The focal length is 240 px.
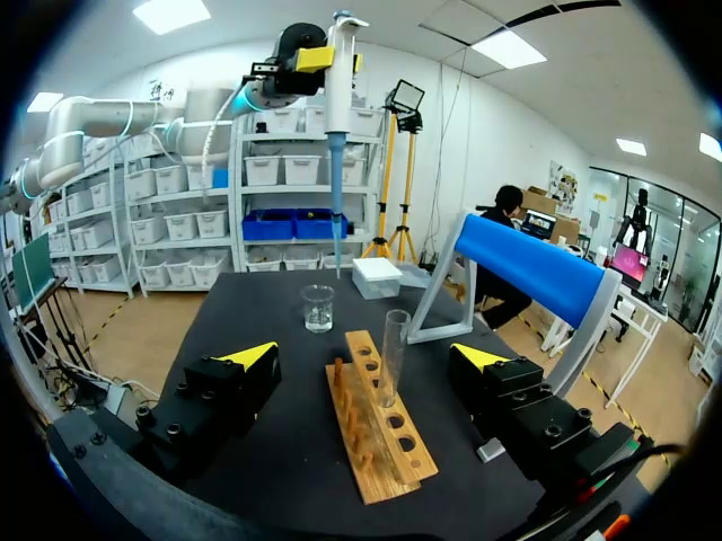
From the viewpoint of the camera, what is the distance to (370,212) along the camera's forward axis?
2308 mm

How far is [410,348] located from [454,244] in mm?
219

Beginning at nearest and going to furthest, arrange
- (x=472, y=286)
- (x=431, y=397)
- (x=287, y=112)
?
(x=431, y=397), (x=472, y=286), (x=287, y=112)

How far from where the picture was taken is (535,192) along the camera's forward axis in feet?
9.376

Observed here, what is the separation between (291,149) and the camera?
1.958m

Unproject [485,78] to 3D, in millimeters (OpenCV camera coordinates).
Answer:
(1546, -2396, 2075)

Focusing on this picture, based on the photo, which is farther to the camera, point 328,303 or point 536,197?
point 536,197

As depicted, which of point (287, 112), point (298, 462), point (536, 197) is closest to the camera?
point (298, 462)

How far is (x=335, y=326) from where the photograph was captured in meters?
0.501

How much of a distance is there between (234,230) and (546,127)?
15.380 ft

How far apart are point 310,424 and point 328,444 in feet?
0.137

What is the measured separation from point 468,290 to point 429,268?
2.410 meters

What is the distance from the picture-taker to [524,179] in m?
2.883

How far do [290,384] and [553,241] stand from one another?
326.0cm

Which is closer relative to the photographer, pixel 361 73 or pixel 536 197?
pixel 361 73

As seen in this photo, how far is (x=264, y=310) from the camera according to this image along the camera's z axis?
0.529 meters

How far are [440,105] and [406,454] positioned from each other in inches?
116.79

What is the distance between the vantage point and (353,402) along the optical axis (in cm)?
29.7

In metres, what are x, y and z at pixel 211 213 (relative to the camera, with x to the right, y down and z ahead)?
(-1.263, -0.412, 1.626)

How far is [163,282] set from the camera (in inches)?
64.44

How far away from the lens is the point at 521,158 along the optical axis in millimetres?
2744

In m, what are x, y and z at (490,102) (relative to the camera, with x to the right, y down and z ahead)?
(1.658, -2.160, 2.311)

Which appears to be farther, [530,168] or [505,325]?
[530,168]
